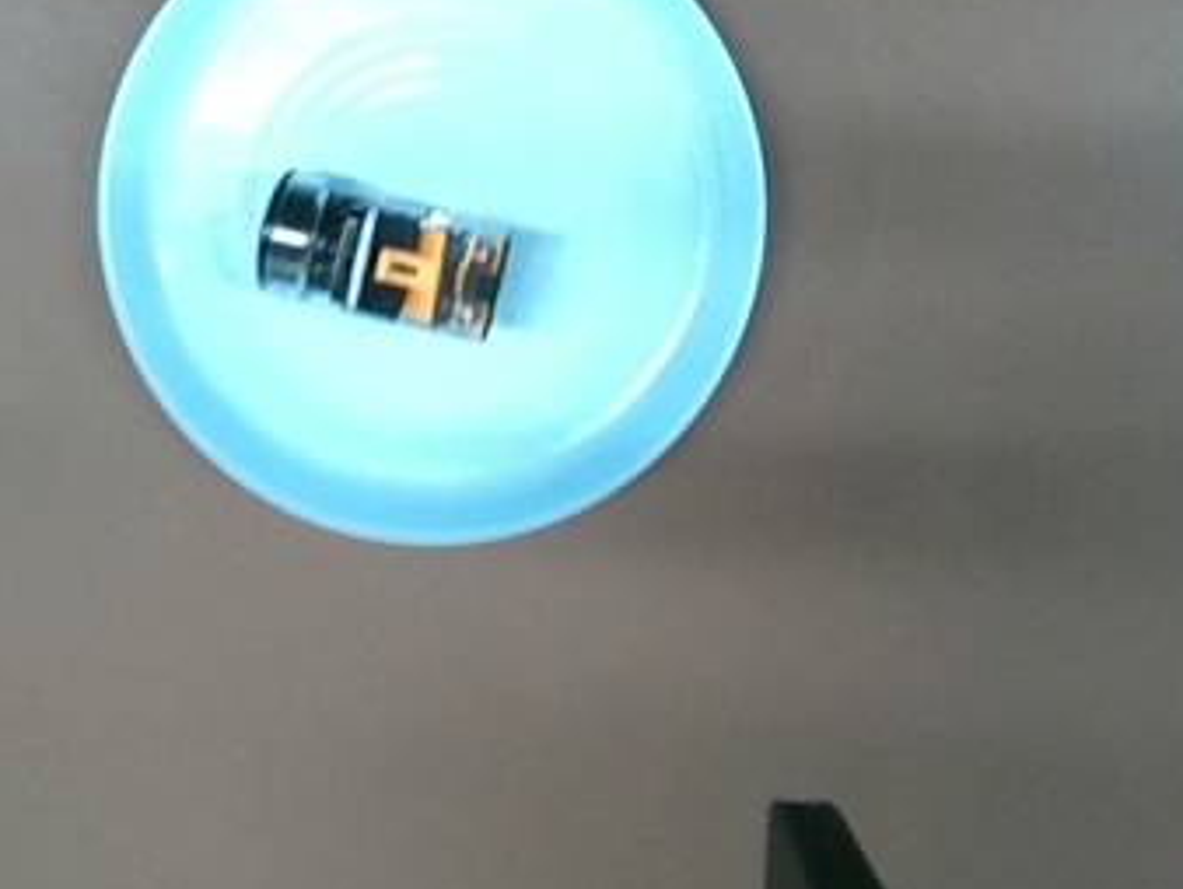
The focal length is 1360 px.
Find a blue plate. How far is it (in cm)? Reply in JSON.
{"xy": [453, 40], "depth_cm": 37.6}
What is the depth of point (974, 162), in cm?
37.7
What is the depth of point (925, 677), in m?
0.404
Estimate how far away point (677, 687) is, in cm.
41.1
